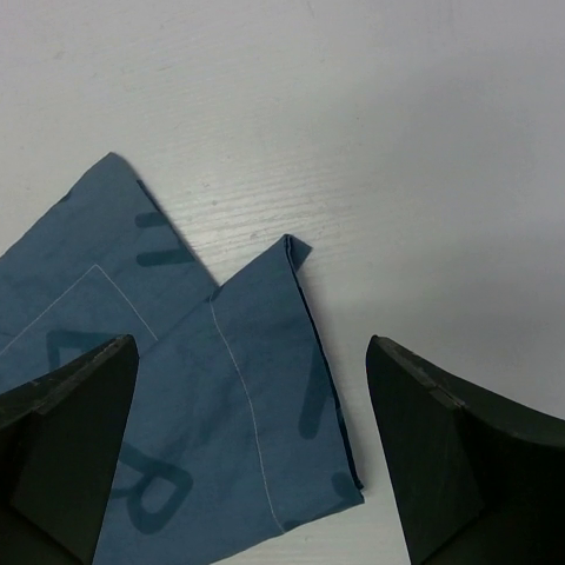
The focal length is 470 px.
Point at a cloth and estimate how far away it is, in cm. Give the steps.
Location: (236, 456)
Endpoints: (11, 247), (332, 512)
Size in the image = √((332 - 11)² + (512 - 247)²) = 416 px
Actual size ≈ 24.7 cm
Distance = focal length · actual size / size in the image = 470 · 24.7 / 416 = 27.9 cm
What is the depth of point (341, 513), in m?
0.254
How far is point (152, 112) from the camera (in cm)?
26.4
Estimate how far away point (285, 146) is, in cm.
24.8
